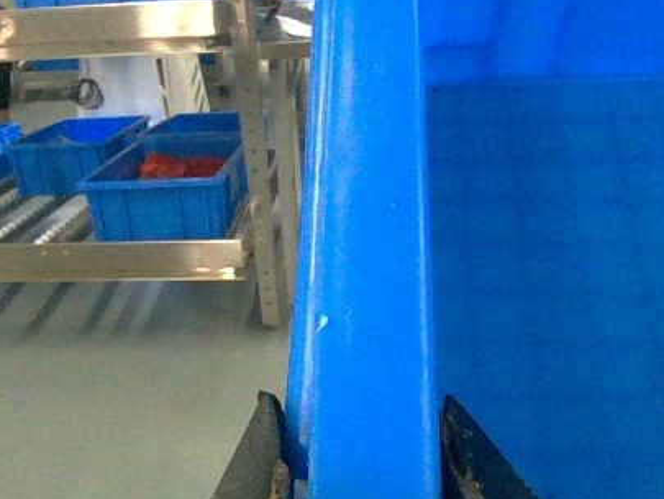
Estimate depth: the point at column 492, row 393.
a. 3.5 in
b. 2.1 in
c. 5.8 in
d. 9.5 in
d
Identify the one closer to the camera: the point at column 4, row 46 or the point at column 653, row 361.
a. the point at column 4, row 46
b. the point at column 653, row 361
b
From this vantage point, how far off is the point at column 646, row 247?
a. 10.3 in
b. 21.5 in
a
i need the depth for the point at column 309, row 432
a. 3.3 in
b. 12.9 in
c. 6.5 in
a
